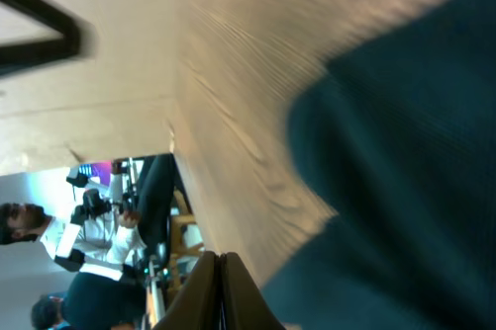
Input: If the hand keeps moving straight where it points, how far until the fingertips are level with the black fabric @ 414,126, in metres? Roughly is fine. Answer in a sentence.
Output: For the fingertips to be even with the black fabric @ 414,126, the arm must advance 0.06 metres.
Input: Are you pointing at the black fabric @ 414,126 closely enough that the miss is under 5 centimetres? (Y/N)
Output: N
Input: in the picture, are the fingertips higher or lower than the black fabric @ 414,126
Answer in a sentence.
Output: The fingertips are lower in the picture.
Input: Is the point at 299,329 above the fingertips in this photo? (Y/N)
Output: N.
